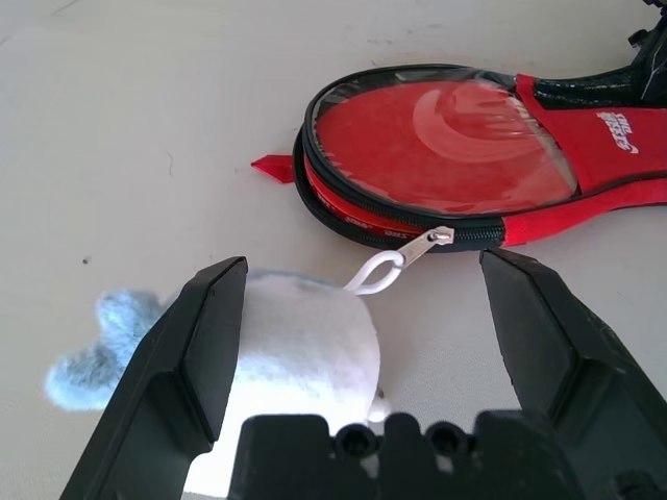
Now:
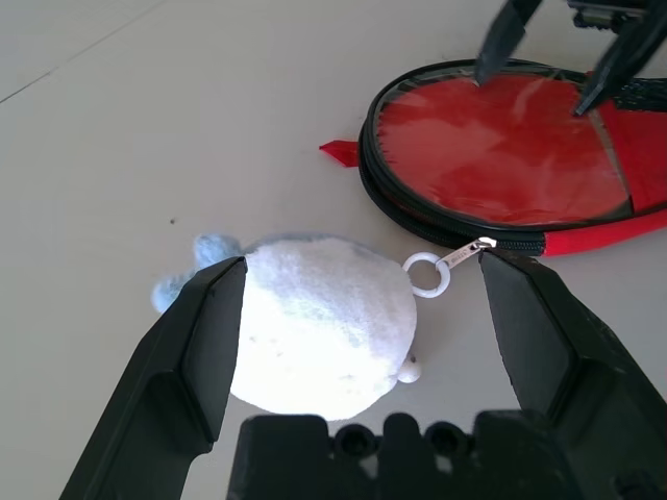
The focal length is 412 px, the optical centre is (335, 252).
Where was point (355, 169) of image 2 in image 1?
[292, 185]
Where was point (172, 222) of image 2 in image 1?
[85, 261]
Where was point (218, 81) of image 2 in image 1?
[129, 99]
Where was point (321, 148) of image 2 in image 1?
[253, 164]
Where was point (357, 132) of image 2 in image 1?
[291, 145]
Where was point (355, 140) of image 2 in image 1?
[290, 153]
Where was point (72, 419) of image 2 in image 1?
out of view
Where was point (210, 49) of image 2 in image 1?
[117, 64]
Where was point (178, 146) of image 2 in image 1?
[87, 173]
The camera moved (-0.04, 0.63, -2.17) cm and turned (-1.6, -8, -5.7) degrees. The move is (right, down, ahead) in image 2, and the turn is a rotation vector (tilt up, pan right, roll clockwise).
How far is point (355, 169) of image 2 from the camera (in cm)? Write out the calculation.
Match in image 1: (292, 185)
Lens distortion: small
Without the rotation = (292, 185) rotated by (1.6, 8, 5.7) degrees = (357, 172)
Shift in y = 172 - 169 = 3 px, too small to triangulate
Estimated depth ~ 28.5 cm
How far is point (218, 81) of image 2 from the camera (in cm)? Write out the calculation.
Match in image 1: (129, 99)
Lens distortion: small
Without the rotation = (129, 99) rotated by (1.6, 8, 5.7) degrees = (210, 78)
Shift in x = 210 - 218 = -8 px, too small to triangulate
Estimated depth ~ 36.0 cm
